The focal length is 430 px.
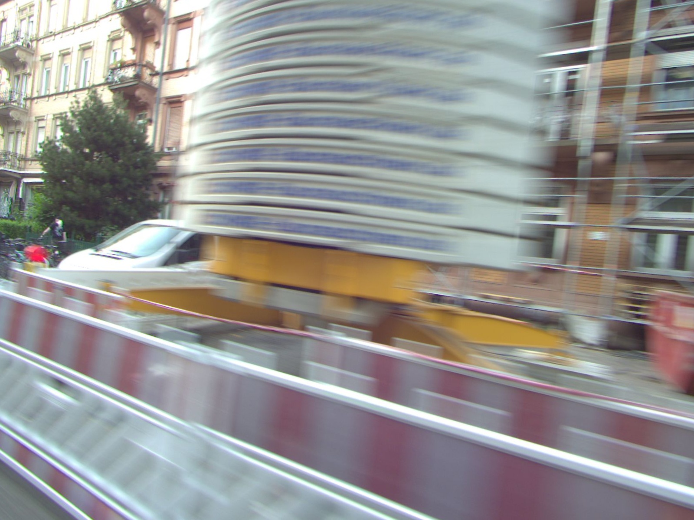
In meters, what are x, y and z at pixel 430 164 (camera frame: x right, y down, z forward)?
(0.62, -0.70, 3.28)

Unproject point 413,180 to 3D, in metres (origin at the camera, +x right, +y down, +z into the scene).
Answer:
(0.50, -0.57, 3.27)

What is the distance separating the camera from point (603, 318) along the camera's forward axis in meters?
9.87

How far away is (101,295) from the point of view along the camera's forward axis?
183 inches

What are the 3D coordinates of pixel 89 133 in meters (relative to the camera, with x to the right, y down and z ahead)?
(-9.94, -4.70, 16.18)

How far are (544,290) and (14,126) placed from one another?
31695 millimetres

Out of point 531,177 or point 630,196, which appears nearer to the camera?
point 531,177

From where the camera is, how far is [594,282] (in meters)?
11.0

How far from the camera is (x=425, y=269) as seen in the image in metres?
3.39

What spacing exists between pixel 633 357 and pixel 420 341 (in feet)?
25.5

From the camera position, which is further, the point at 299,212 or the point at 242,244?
the point at 242,244

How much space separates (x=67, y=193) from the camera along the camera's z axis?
51.6 ft

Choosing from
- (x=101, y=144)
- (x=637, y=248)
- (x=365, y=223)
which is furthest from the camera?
(x=101, y=144)

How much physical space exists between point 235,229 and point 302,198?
2.29 ft

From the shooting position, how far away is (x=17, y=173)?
83.2 feet

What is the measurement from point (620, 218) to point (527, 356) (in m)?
5.88

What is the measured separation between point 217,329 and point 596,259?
931cm

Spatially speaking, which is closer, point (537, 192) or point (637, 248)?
point (537, 192)

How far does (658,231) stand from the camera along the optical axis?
390 inches

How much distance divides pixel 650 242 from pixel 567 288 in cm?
287

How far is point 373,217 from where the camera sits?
3.29 metres

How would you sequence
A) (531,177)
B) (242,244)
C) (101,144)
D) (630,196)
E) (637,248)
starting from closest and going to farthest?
(531,177)
(242,244)
(630,196)
(637,248)
(101,144)

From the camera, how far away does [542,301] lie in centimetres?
1143
